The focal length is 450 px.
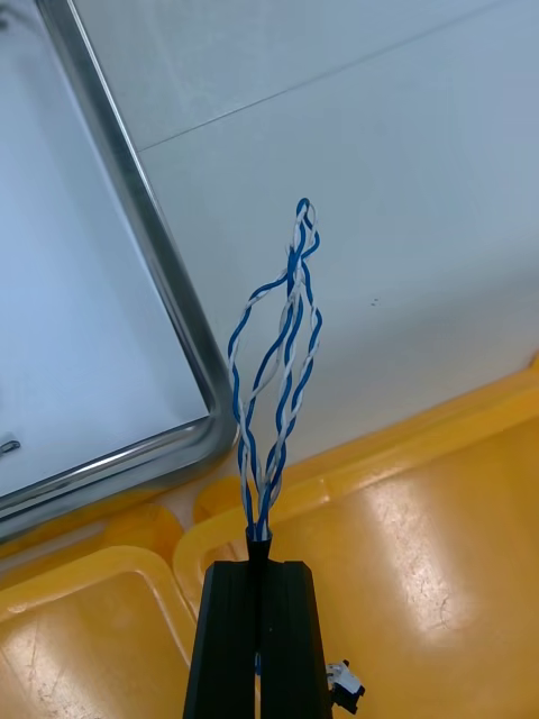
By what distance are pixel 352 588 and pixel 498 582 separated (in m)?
0.109

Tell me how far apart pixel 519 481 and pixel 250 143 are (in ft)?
0.957

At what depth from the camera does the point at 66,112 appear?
0.256m

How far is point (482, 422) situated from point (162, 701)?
29.5cm

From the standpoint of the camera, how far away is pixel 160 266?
9.82 inches

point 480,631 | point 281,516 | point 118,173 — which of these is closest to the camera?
point 281,516

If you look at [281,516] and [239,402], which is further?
[239,402]

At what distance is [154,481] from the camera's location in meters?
0.268

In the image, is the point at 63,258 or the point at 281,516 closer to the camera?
the point at 281,516

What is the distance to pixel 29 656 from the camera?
0.992ft

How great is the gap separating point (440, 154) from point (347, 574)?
28.7 cm

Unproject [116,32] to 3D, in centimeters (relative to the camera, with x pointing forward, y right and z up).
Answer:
(25.4, -8.3, 19.0)

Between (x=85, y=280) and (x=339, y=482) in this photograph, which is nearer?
(x=339, y=482)

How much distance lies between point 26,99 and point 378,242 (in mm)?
226

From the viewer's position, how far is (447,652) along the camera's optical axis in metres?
0.326

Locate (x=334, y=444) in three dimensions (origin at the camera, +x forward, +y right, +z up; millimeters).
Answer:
(300, 50, -58)

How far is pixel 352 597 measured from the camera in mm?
313

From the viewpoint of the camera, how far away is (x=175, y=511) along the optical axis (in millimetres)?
296

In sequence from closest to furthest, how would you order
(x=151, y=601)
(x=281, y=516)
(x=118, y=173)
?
(x=281, y=516), (x=118, y=173), (x=151, y=601)

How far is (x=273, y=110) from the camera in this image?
26.7 cm

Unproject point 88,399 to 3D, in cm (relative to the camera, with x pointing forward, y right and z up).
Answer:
(28.1, -10.9, -2.6)

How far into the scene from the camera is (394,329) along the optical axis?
291 millimetres

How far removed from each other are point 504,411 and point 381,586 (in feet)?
0.535
